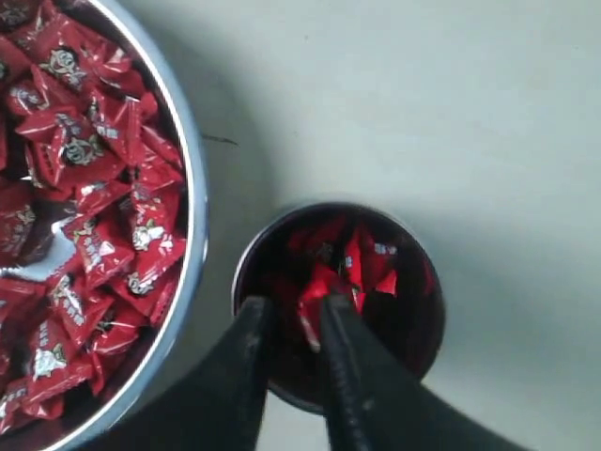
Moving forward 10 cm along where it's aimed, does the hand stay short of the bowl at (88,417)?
no
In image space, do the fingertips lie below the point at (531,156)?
yes
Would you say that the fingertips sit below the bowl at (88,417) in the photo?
no
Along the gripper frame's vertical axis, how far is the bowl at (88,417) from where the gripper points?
down by 7.3 cm
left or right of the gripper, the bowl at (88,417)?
left
